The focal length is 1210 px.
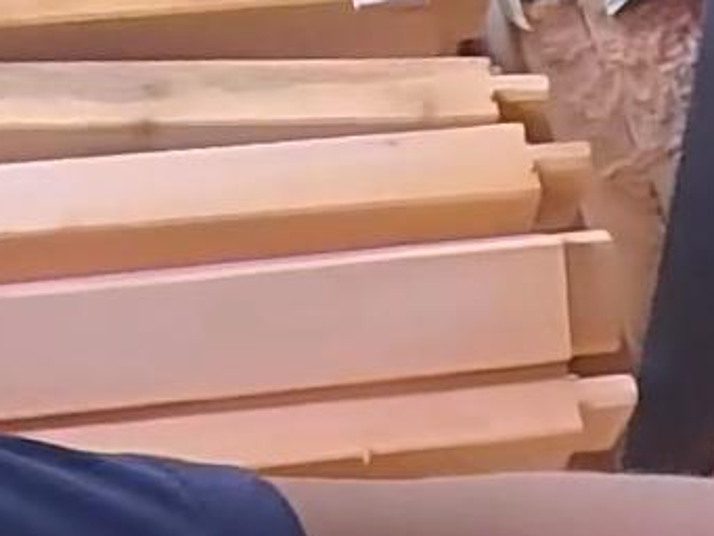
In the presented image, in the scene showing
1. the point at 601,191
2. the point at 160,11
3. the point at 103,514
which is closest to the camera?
the point at 103,514

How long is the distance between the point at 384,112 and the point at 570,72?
0.26 metres

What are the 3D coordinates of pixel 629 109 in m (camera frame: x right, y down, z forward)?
(0.162, -0.094, 0.729)

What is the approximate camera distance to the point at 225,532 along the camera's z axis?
0.909ft

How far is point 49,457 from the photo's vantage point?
0.28 m

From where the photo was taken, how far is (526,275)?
19.60 inches

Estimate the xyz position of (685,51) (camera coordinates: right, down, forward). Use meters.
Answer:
(0.199, -0.132, 0.746)

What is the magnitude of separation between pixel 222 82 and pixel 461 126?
0.347 feet

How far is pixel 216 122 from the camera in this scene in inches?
20.22

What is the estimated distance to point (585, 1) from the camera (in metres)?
0.76

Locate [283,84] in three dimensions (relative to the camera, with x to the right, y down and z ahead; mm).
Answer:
(-32, -80, 529)

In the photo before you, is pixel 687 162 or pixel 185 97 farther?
pixel 687 162

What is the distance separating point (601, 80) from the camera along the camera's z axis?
2.441ft

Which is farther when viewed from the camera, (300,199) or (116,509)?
(300,199)

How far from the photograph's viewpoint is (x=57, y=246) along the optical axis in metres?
0.48

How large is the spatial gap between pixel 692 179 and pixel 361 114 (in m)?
0.25

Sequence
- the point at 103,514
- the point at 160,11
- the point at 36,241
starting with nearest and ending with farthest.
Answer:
1. the point at 103,514
2. the point at 36,241
3. the point at 160,11

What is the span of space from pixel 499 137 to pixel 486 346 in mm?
90

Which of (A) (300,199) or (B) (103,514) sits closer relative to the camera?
(B) (103,514)

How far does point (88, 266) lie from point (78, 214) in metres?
0.02

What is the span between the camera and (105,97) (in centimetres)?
51.3

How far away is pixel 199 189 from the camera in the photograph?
495 mm

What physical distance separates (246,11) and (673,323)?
0.28 m
